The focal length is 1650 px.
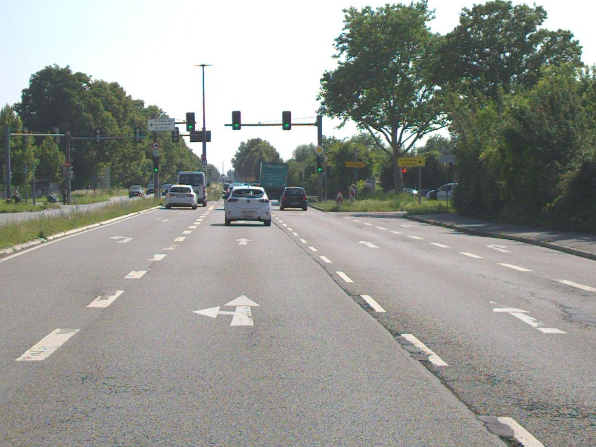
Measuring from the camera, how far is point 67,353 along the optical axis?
49.3ft

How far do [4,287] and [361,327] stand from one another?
7133mm

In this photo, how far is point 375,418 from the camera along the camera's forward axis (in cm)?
1122

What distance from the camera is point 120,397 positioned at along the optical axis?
1224 centimetres

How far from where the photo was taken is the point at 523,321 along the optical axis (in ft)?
62.0

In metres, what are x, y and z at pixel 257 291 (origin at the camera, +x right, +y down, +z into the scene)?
(-0.56, 0.94, 22.85)

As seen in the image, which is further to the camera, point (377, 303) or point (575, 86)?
point (575, 86)

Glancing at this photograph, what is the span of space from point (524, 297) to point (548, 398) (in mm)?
10307

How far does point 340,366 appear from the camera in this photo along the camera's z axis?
14216mm

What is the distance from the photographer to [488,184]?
7669 centimetres

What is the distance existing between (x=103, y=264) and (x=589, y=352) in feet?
47.3

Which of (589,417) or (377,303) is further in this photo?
(377,303)

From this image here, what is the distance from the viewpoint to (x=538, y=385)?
1315 cm

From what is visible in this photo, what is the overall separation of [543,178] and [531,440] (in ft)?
176

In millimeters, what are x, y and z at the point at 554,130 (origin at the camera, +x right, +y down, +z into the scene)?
(9351, -3383, 60319)

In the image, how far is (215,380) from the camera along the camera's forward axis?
1311 centimetres

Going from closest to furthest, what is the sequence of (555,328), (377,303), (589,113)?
1. (555,328)
2. (377,303)
3. (589,113)

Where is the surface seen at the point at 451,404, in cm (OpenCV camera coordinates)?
(110, 129, 1190)

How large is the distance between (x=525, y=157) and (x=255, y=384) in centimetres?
5448

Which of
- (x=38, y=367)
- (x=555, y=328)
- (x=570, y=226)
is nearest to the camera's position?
(x=38, y=367)

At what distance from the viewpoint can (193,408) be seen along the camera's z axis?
11.6 meters

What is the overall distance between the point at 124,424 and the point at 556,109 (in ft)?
168
